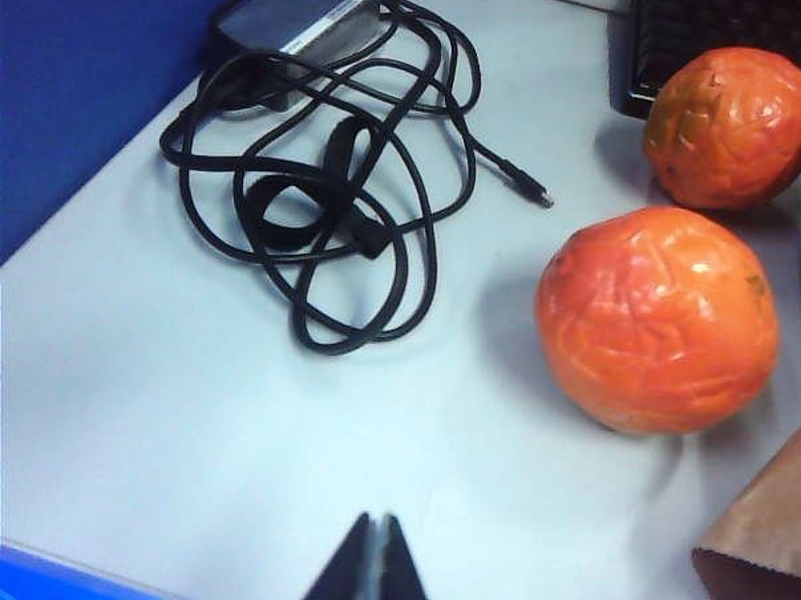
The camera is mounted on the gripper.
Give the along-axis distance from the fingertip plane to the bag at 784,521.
around 1.8 in

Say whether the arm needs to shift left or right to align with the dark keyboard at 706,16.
right

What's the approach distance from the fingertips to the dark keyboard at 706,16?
around 13.7 in

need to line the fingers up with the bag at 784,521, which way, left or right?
right

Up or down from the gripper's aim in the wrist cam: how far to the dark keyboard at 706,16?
1.6 in up

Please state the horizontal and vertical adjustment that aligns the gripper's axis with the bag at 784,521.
3.9 in right, 2.1 in down

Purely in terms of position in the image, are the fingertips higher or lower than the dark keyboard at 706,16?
lower

